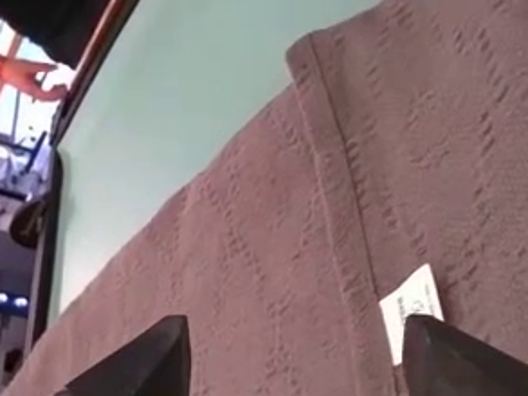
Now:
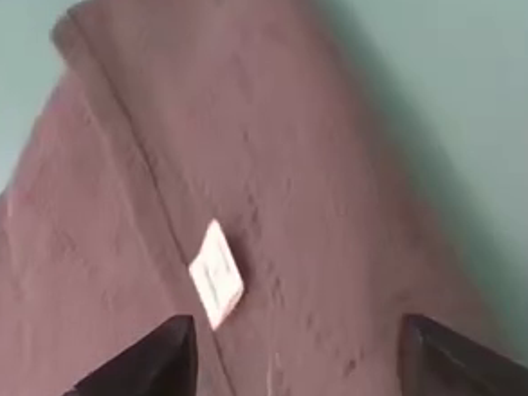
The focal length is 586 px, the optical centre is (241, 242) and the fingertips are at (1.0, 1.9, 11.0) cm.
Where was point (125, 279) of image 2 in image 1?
[299, 294]
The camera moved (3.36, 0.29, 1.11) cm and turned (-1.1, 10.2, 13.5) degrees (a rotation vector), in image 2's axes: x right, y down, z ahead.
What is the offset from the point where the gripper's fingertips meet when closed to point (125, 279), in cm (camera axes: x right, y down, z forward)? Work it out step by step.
Same point in image 1: (299, 294)
Lens distortion: small
Without the rotation = (299, 294) rotated by (1.1, -10.2, -13.5) degrees = (205, 280)
Parallax in x = 205 - 125 = 80 px
Pixels from centre = 205 - 241 = -36 px
Depth = (focal length * move right - pixels from centre * move ahead) / parallax = (586 * 3.36 - (-36) * 1.11) / 80 = (1968.96 - (-39.96)) / 80 = 2008.92 / 80 = 25.1 cm
Right of the camera = (x - centre x) * depth / focal length = (125 - 241) * 25.1 / 586 = -5.0 cm
Down from the camera = (y - centre y) * depth / focal length = (279 - 242) * 25.1 / 586 = 1.6 cm
Offset = (right, down, depth) - fingertips = (-5.0, 1.6, 25.1) - (1.0, 1.9, 11.0) = (-6.0, -0.3, 14.1) cm
Would the fingertips close on that exact spot? no
